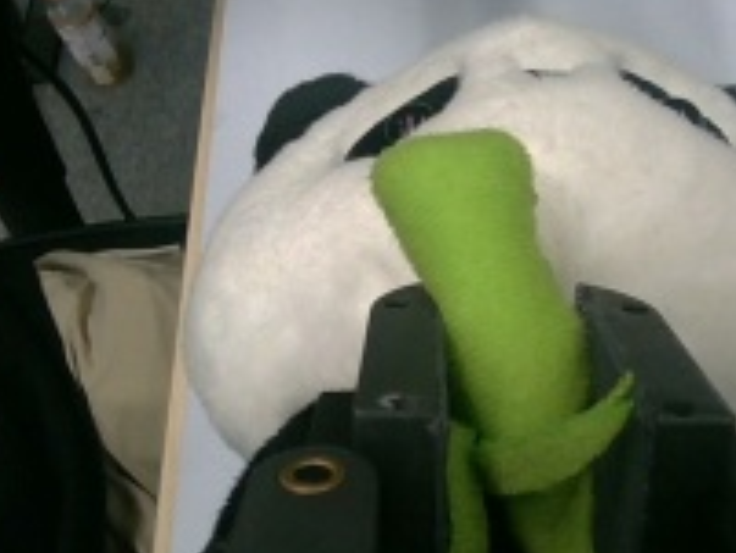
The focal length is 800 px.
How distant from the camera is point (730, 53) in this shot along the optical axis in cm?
31.1

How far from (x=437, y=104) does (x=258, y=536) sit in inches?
4.68

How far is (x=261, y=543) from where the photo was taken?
61 mm

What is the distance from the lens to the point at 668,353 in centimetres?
8.4

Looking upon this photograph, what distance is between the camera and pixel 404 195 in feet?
0.34

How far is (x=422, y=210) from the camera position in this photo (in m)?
0.10

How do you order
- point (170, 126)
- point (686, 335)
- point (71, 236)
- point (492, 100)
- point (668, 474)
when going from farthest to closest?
point (170, 126)
point (71, 236)
point (492, 100)
point (686, 335)
point (668, 474)

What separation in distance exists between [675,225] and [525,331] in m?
0.05

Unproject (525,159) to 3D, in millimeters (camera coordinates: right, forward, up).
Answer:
(21, 106, 16)

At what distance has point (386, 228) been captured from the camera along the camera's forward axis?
12.5 centimetres

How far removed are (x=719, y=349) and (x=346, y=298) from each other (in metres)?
0.06

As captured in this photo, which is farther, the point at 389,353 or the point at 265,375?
the point at 265,375

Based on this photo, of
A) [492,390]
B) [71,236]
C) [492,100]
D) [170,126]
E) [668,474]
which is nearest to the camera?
[668,474]

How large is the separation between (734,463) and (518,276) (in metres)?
0.03

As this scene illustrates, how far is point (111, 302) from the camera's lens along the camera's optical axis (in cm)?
40.2

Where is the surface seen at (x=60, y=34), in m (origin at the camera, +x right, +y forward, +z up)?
(-0.443, 1.193, 0.351)

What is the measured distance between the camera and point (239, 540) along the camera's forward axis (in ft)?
0.20

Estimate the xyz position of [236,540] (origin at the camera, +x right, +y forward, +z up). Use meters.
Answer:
(-0.010, 0.061, -0.020)

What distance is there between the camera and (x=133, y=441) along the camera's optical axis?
0.39 m

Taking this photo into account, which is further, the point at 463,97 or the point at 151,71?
the point at 151,71

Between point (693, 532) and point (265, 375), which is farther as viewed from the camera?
point (265, 375)

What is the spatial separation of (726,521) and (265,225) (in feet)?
0.32

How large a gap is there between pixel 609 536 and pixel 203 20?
4.426 ft
